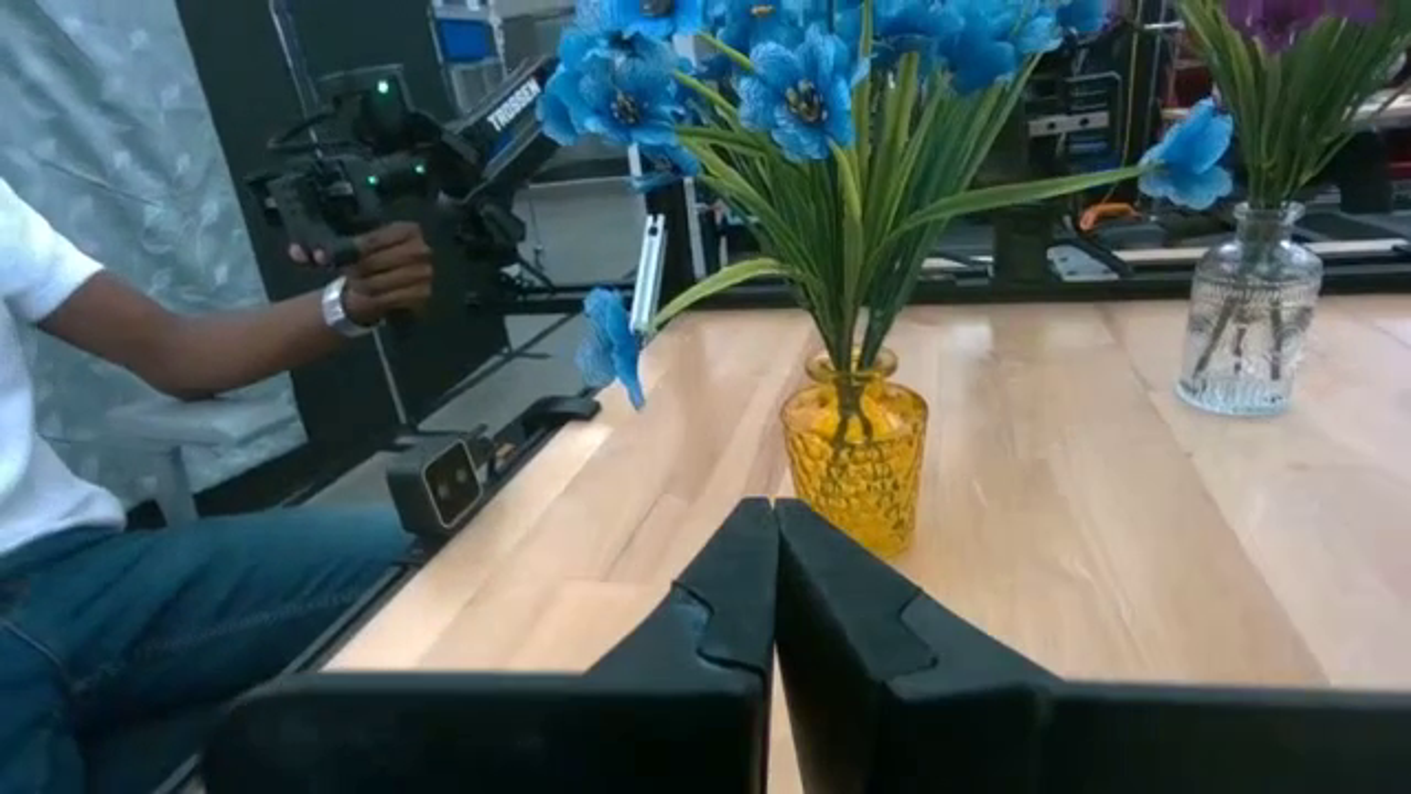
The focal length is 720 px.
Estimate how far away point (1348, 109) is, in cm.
37.1
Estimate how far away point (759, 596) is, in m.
0.072
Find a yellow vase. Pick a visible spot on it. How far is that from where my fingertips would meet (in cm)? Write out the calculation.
Where the fingertips would meet: pixel (778, 521), depth ≈ 10.9 cm
Yellow vase: pixel (854, 417), depth ≈ 33.8 cm
Ahead = object depth − fingertip depth = 33.8 − 10.9 = 22.9 cm
Right of the fingertips ≈ 5.8 cm
Down from the fingertips ≈ -1.0 cm
Distance = √(ahead² + right² + down²) = √(22.9² + 5.8² + (-1.0)²) = 23.6 cm
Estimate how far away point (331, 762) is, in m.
0.035
